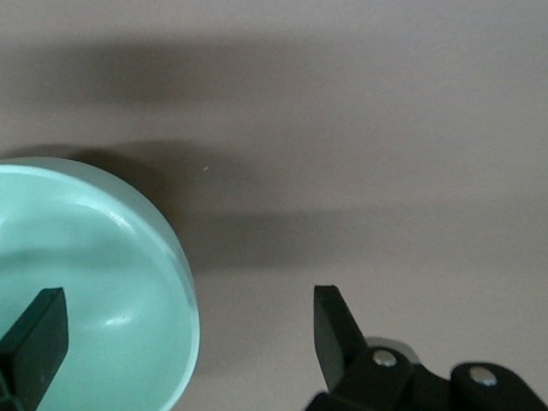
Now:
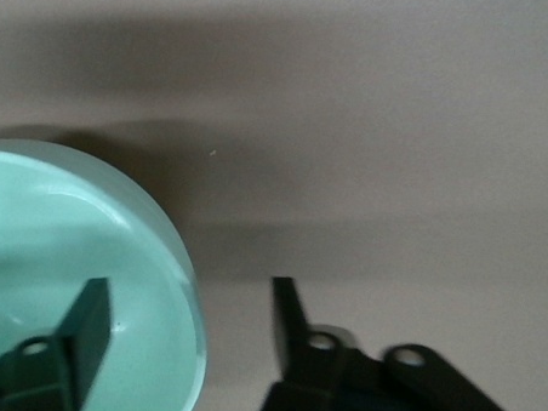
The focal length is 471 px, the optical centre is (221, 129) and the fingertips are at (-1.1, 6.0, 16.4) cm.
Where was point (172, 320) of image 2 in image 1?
[169, 312]
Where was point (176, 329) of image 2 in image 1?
[172, 320]
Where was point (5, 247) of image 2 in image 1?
[26, 248]
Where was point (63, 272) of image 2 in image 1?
[76, 270]
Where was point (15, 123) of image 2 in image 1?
[36, 142]
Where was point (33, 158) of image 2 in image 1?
[54, 171]
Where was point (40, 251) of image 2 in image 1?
[56, 252]
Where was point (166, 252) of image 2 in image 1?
[167, 252]
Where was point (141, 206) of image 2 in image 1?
[146, 213]
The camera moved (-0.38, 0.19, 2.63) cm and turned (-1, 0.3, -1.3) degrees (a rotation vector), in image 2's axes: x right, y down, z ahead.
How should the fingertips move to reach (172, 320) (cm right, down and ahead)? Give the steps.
Same point in image 1: (169, 312)
Lens distortion: small
With the camera's turn undone = (169, 312) rotated by (1, -0.3, 1.3) degrees = (163, 301)
Parallax in y = 301 − 320 = -19 px
Pixels from centre = 301 − 129 = 172 px
Depth = (focal length × move down − pixels from centre × move ahead) / parallax = (471 × 0.19 − 172 × 2.63) / (-19) = (89.49 − 452.36) / (-19) = -362.87 / (-19) = 19.1 cm
Right of the camera = (x − centre x) × depth / focal length = (172 − 221) × 19.1 / 471 = -2.0 cm
Down from the camera = (y − centre y) × depth / focal length = (320 − 129) × 19.1 / 471 = 7.7 cm
Offset = (right, down, depth) − fingertips = (-2.0, 7.7, 19.1) − (-1.1, 6.0, 16.4) = (-0.9, 1.7, 2.7) cm
Would closing now pinch that exact spot? no
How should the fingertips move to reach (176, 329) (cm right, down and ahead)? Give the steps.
Same point in image 1: (172, 320)
Lens distortion: small
With the camera's turn undone = (172, 320) rotated by (1, -0.3, 1.3) degrees = (166, 309)
Parallax in y = 309 − 329 = -20 px
Pixels from centre = 309 − 129 = 180 px
Depth = (focal length × move down − pixels from centre × move ahead) / parallax = (471 × 0.19 − 180 × 2.63) / (-20) = (89.49 − 473.4) / (-20) = -383.91 / (-20) = 19.2 cm
Right of the camera = (x − centre x) × depth / focal length = (176 − 221) × 19.2 / 471 = -1.8 cm
Down from the camera = (y − centre y) × depth / focal length = (329 − 129) × 19.2 / 471 = 8.2 cm
Offset = (right, down, depth) − fingertips = (-1.8, 8.2, 19.2) − (-1.1, 6.0, 16.4) = (-0.7, 2.2, 2.8) cm
Would closing now pinch that exact spot? no
